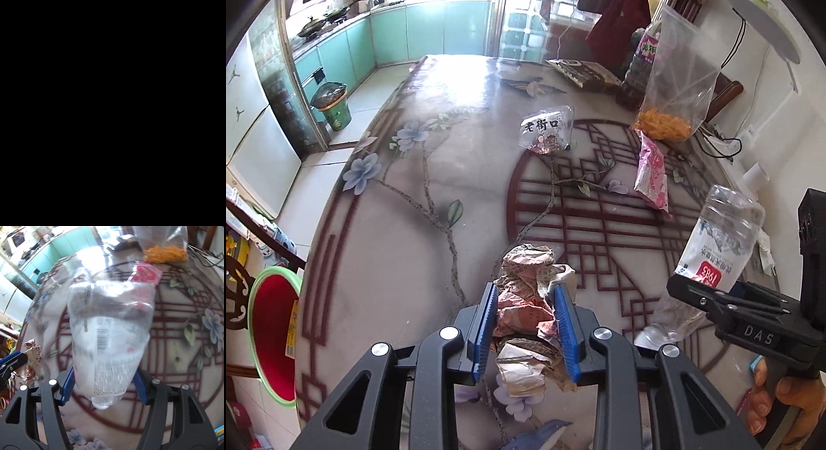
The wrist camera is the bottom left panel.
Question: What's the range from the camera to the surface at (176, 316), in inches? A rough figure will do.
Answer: 7 in.

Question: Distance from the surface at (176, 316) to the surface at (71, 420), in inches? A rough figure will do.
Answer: 12 in.

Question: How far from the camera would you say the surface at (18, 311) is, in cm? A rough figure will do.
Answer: 114 cm.

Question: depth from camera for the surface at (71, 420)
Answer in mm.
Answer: 159 mm.

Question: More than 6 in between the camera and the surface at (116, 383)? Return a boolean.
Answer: False

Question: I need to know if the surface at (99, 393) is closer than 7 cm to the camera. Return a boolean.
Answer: False

